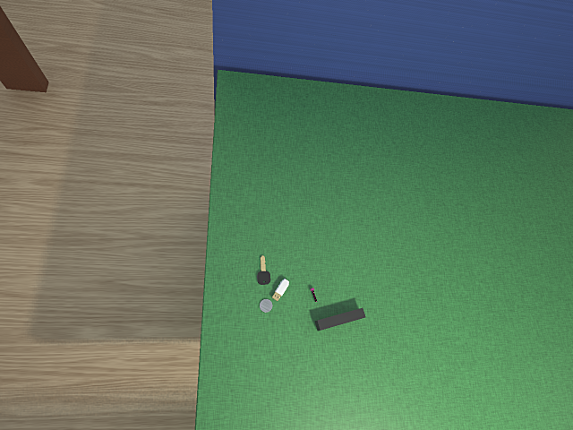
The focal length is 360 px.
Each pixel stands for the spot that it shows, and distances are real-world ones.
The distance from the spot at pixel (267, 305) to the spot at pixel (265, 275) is 5.2 centimeters.
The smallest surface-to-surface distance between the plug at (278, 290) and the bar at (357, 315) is 7.3 centimeters.
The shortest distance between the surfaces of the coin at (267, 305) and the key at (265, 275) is 2.5 centimeters.
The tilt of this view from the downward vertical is 23 deg.
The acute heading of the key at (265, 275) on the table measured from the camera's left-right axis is 86 deg.
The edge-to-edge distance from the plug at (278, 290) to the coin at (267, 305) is 0.5 centimeters.
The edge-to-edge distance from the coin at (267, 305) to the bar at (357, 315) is 7.9 centimeters.
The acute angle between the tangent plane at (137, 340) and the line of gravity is 90 deg.
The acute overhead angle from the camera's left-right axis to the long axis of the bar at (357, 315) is 15 deg.
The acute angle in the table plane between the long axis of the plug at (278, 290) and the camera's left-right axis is 58 deg.
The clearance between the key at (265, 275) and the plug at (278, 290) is 1.6 centimeters.
